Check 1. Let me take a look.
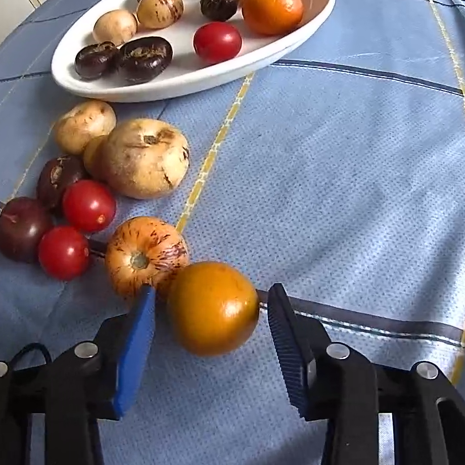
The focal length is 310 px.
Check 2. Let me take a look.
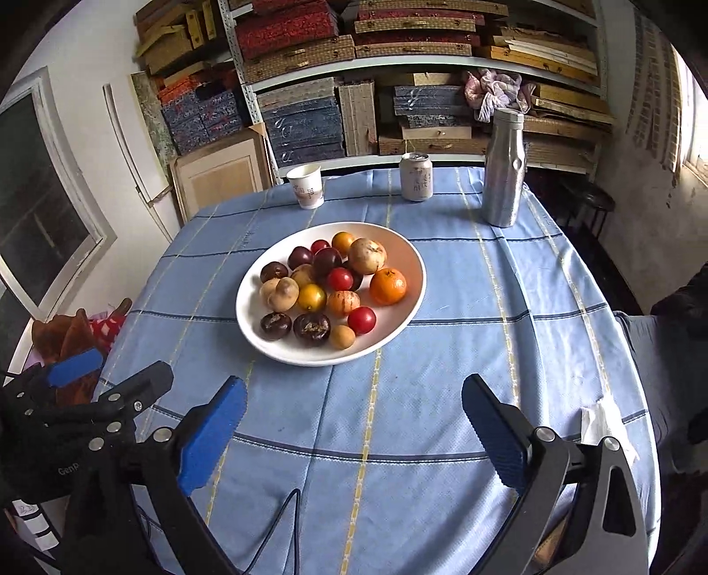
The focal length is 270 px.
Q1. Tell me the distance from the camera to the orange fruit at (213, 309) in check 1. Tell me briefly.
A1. Approximately 10.6 centimeters.

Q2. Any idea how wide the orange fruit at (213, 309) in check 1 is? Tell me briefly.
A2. That'd be about 3.4 centimeters.

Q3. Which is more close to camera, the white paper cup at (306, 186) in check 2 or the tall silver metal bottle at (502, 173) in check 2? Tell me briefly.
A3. The tall silver metal bottle is closest.

